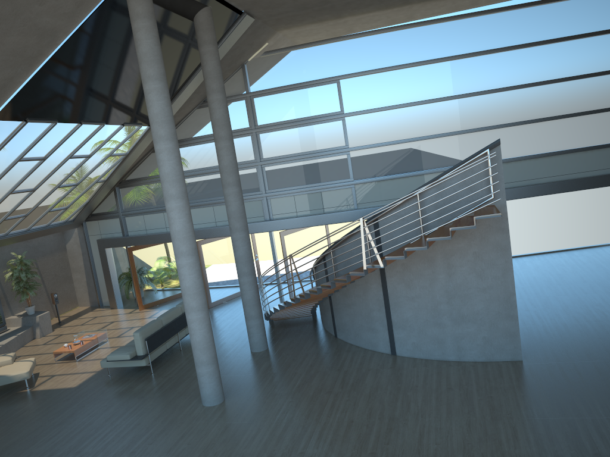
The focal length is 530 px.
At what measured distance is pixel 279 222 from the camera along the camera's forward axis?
14327 mm

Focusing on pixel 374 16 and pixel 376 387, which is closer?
pixel 376 387

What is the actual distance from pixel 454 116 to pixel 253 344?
7.61 m

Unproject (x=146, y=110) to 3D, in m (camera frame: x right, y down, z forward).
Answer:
(-3.79, -2.82, 12.61)

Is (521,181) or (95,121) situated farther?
(521,181)

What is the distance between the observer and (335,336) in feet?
36.6

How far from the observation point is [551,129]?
13.4 metres

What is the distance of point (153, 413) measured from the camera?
8.80 meters

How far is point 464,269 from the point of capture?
8.69 metres

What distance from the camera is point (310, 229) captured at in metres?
15.2

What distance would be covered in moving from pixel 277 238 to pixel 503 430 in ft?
68.8

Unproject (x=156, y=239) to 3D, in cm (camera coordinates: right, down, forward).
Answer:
(-438, 33, 1564)

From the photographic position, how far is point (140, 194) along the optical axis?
16.0m

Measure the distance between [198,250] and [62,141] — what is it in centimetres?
492

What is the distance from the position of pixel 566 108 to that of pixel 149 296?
12.8 m

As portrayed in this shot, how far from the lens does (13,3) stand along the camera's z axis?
6942 mm

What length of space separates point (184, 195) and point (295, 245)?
6508mm

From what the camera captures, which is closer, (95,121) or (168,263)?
(95,121)

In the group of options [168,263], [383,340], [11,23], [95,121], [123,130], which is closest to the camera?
[11,23]

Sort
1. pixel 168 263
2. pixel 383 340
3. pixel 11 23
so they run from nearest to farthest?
pixel 11 23, pixel 383 340, pixel 168 263

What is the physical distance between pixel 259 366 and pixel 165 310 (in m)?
6.36

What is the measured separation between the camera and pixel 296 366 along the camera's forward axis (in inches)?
389

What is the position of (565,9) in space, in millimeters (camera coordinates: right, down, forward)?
(6380, -5359, 12931)
